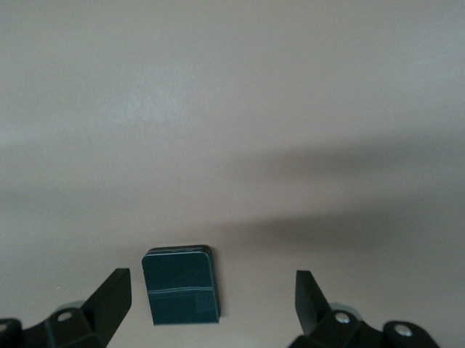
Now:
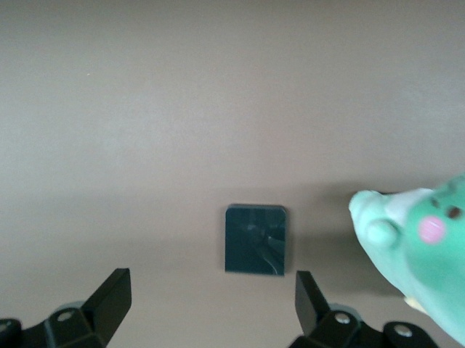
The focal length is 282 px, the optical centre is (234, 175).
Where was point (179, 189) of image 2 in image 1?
[393, 113]
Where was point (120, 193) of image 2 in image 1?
[304, 127]
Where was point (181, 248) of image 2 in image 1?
[393, 194]
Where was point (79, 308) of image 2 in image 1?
on the gripper
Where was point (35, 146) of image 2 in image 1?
[169, 73]
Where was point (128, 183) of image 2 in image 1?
[315, 113]
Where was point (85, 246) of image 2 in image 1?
[251, 207]
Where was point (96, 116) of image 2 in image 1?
[264, 19]
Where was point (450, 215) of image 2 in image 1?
out of view
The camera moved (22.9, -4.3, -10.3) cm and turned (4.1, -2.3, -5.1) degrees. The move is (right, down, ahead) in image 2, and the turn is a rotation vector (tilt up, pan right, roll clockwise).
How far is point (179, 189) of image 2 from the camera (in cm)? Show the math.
In image 1: (393, 113)
Lens distortion: small
Corrected for the turn = (393, 113) rotated by (-4.1, 2.3, 5.1) degrees = (410, 148)
Disparity in x = 410 - 179 = 231 px
Pixels from centre = 410 - 234 = 176 px
Depth = (focal length · move right - pixels from centre · move ahead) / disparity = (282 · 22.9 - 176 · (-10.3)) / 231 = (6457.8 - (-1812.8)) / 231 = 8270.6 / 231 = 35.8 cm
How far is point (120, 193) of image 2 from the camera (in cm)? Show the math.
In image 1: (304, 127)
Lens distortion: small
Corrected for the turn = (304, 127) rotated by (-4.1, 2.3, 5.1) degrees = (319, 154)
Disparity in x = 319 - 120 = 199 px
Pixels from centre = 319 - 234 = 85 px
Depth = (focal length · move right - pixels from centre · move ahead) / disparity = (282 · 22.9 - 85 · (-10.3)) / 199 = (6457.8 - (-875.5)) / 199 = 7333.3 / 199 = 36.9 cm
